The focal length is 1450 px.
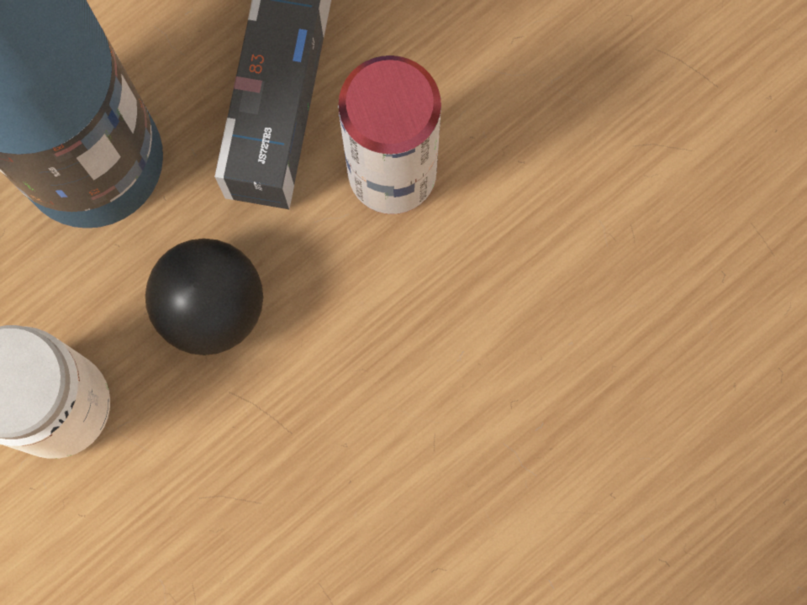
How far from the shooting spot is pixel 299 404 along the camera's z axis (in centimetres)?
84.8

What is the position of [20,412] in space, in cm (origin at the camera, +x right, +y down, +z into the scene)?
(-19.5, 5.6, 73.7)

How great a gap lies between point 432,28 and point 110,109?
23.9cm

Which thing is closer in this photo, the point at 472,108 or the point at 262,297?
the point at 262,297

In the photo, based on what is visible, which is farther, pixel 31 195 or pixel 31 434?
pixel 31 195

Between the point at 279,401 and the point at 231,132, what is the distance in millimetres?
159

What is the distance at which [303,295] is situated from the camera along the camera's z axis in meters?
0.86

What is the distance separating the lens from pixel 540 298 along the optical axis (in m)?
0.86

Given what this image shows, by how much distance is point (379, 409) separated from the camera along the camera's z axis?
2.778 ft

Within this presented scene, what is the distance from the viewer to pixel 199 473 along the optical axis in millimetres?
840

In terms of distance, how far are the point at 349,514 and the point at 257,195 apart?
193 millimetres

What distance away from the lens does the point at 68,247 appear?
0.86m

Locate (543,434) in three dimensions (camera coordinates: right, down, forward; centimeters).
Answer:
(8.2, 7.7, 84.4)

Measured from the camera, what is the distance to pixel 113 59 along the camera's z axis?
2.391 feet

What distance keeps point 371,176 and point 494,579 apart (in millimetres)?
241

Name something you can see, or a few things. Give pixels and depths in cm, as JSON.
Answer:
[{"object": "can", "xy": [390, 133], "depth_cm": 73.9}]

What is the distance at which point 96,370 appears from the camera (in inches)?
32.57

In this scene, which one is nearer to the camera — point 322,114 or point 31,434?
point 31,434
